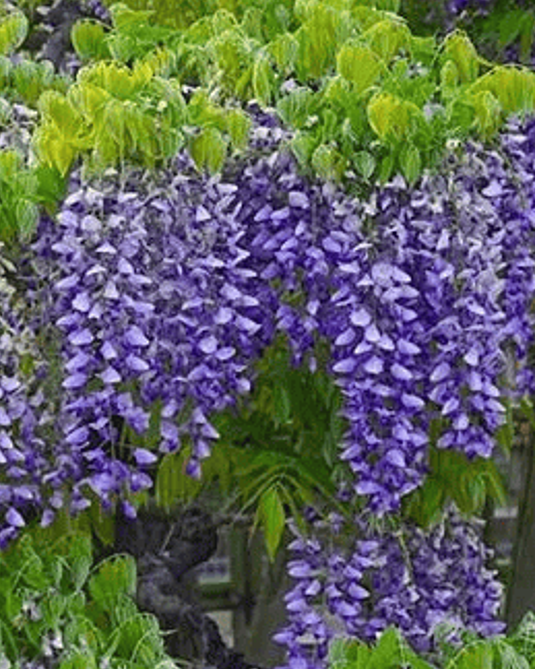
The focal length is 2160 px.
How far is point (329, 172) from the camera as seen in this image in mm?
4419

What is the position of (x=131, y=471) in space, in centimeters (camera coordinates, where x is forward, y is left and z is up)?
(451, 28, -28)

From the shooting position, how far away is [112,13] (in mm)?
5089

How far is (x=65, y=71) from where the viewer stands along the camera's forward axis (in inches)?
223

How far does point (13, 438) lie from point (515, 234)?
46.5 inches

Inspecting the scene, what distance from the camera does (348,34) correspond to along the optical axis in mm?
4629

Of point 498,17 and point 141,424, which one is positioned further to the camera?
point 498,17

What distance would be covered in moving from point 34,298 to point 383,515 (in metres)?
0.95

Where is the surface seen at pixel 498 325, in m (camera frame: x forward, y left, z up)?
(4.63, -0.49, 0.02)

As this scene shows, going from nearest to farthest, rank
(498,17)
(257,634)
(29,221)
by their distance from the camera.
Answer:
1. (29,221)
2. (498,17)
3. (257,634)

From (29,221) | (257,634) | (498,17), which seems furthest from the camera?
(257,634)

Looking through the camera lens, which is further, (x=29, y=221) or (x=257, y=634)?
(x=257, y=634)

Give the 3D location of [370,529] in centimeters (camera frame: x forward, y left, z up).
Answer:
(486, -23, -43)

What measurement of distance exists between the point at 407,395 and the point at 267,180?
1.75ft

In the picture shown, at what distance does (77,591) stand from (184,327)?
59 centimetres

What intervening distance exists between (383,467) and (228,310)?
50cm

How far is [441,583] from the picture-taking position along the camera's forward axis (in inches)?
195

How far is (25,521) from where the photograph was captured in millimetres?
4646

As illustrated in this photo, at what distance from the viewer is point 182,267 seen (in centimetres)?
439

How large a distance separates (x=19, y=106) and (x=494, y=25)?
4.70 ft

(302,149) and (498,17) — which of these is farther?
(498,17)

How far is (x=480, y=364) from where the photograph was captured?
4.57 meters

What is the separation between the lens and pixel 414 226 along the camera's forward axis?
4481 millimetres
